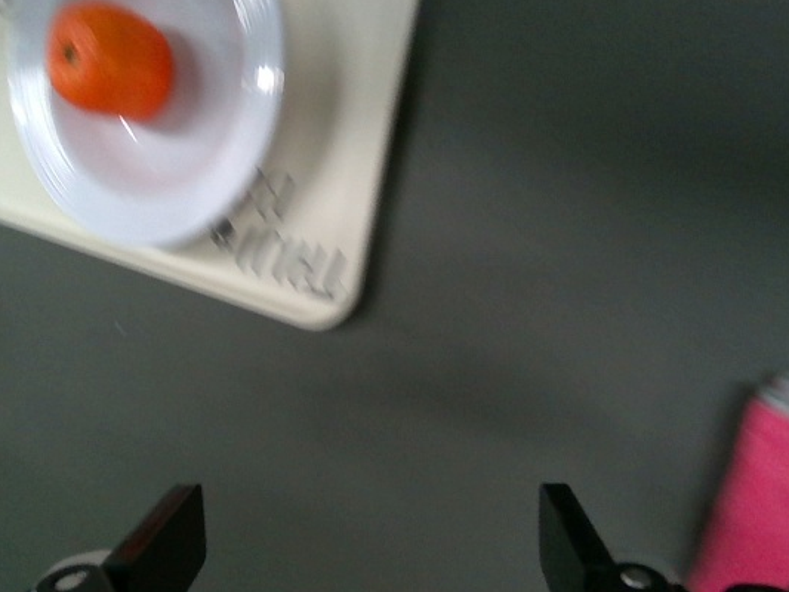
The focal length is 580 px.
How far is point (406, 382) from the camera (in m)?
0.34
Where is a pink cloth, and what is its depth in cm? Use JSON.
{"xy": [786, 493], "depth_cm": 25.8}
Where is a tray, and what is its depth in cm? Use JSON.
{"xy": [351, 122], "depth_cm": 33.6}
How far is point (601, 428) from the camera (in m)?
0.30
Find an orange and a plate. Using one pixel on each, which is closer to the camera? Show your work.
Orange: pixel (107, 61), depth ≈ 33.7 cm
Plate: pixel (144, 166), depth ≈ 40.3 cm
Compare the depths: 33.7 < 40.3
Answer: orange
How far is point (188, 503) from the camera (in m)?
0.14
